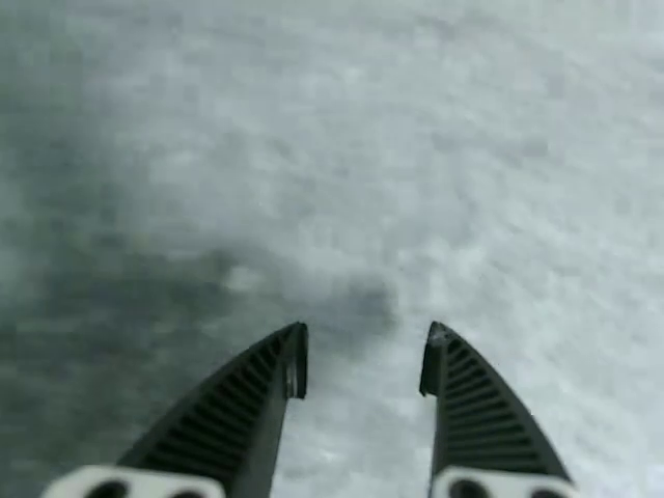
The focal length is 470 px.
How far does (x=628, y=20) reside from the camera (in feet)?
0.53

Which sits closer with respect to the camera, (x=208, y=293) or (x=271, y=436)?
(x=271, y=436)

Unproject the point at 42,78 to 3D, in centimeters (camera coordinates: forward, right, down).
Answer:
(13.1, -8.5, -4.8)

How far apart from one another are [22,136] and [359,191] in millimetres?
94

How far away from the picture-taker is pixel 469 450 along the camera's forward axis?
83 millimetres

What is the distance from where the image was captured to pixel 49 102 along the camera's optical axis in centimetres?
13.0

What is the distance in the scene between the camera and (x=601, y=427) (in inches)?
5.42

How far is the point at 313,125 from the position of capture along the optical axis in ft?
0.46

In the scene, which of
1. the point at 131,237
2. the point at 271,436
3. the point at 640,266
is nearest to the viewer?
the point at 271,436

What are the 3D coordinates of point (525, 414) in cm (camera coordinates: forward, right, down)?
(8.9, 3.4, 3.1)

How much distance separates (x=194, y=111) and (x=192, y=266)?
0.147 ft

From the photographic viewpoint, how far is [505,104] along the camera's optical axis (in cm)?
15.0

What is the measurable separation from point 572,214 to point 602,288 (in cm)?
2.5

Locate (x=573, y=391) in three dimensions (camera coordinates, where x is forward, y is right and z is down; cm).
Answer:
(13.8, 6.7, 4.2)

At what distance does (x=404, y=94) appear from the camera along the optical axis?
145 mm

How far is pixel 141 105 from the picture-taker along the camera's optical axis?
0.13 metres

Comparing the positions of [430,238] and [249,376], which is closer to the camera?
[249,376]

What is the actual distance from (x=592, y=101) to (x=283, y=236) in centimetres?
11.1

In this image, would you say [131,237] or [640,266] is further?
[640,266]

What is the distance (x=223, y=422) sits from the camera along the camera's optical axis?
0.292ft

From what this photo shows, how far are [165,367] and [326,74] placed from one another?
0.315ft

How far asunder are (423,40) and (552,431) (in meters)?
0.12

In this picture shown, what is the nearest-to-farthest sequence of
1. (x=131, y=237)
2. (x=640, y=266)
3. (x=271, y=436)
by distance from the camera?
(x=271, y=436), (x=131, y=237), (x=640, y=266)
